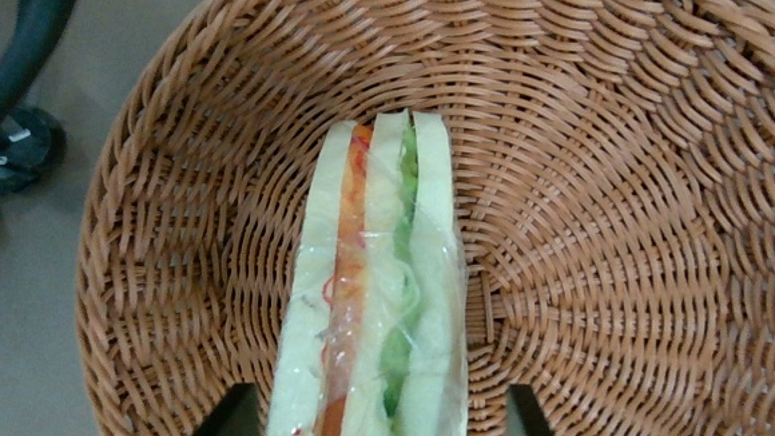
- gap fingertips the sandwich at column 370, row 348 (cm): 3.4
